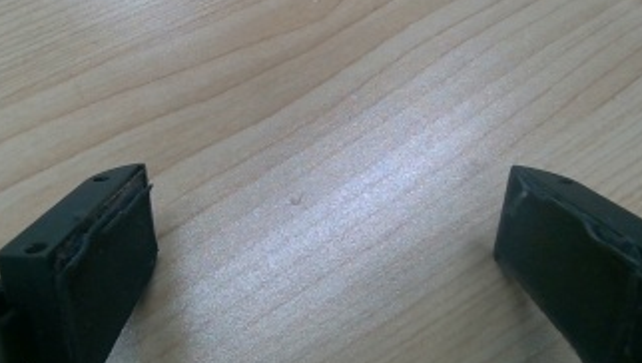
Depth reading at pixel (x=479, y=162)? roughly 0.116 meters
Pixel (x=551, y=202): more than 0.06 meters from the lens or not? yes
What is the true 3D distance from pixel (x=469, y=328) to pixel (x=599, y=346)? roughly 0.030 meters
